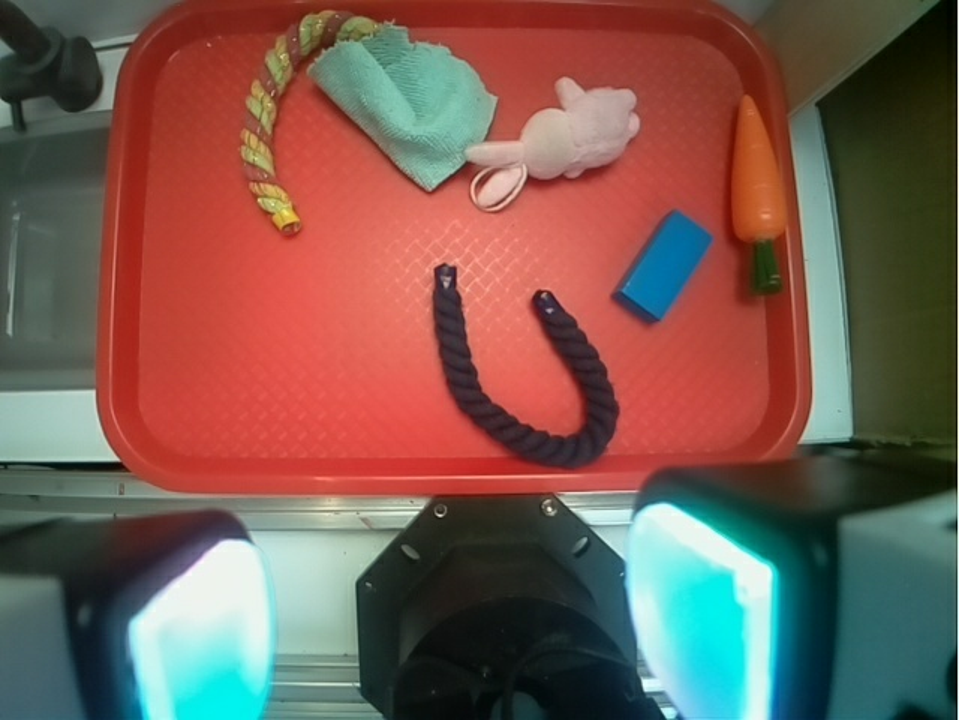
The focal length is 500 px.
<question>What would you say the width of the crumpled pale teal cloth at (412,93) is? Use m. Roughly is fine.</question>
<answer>0.08 m</answer>
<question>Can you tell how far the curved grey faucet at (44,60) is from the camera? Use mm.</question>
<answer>262 mm</answer>
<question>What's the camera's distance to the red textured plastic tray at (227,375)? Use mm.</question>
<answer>285 mm</answer>
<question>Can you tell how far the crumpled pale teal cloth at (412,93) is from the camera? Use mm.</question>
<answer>269 mm</answer>
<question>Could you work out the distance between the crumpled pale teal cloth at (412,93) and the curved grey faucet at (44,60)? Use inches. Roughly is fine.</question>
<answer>9 in</answer>
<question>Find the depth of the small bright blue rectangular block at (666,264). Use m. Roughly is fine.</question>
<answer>0.28 m</answer>
